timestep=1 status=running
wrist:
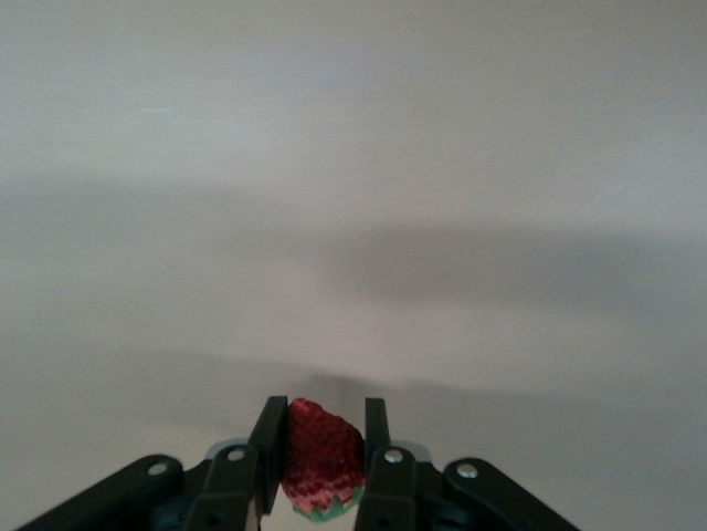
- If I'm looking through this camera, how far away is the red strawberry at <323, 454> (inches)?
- Around 5.4 inches
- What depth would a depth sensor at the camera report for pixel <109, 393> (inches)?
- Around 7.9 inches
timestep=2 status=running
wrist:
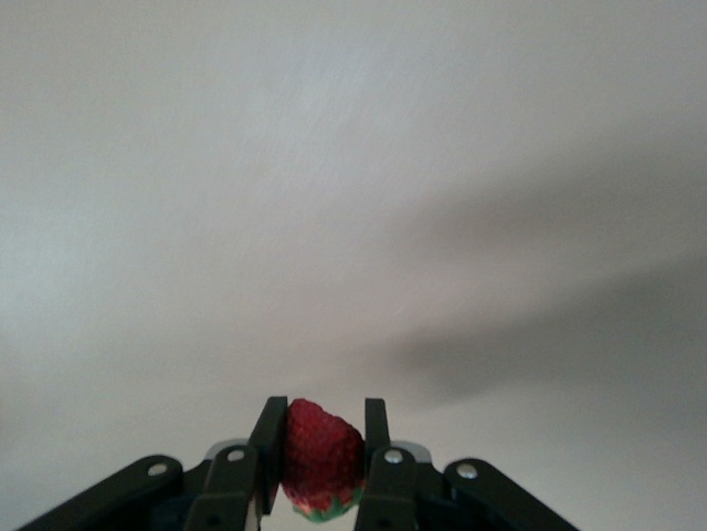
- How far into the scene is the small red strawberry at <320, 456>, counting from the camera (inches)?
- Around 5.3 inches
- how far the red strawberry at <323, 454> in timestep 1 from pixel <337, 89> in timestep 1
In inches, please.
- Around 5.2 inches
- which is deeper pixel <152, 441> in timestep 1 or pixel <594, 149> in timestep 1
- Pixel <152, 441> in timestep 1
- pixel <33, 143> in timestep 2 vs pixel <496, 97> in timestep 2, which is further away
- Pixel <33, 143> in timestep 2
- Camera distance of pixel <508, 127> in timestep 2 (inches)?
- Around 7.4 inches
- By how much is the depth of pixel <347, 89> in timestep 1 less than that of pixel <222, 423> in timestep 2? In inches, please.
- 4.1 inches
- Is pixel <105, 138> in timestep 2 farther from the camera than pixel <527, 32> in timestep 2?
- Yes
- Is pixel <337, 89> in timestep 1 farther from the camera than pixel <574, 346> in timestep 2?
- No
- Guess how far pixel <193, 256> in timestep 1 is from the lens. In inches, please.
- Around 7.2 inches
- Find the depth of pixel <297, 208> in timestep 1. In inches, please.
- Around 6.9 inches
